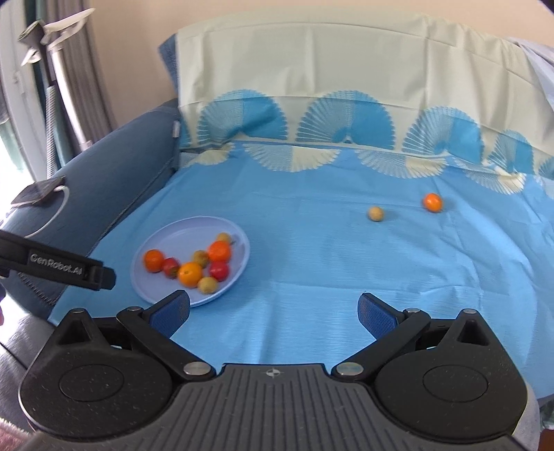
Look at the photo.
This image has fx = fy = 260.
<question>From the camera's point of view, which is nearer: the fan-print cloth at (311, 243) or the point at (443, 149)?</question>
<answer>fan-print cloth at (311, 243)</answer>
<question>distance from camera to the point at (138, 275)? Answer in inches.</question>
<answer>14</answer>
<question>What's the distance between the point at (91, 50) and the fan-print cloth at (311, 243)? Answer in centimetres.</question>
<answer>113</answer>
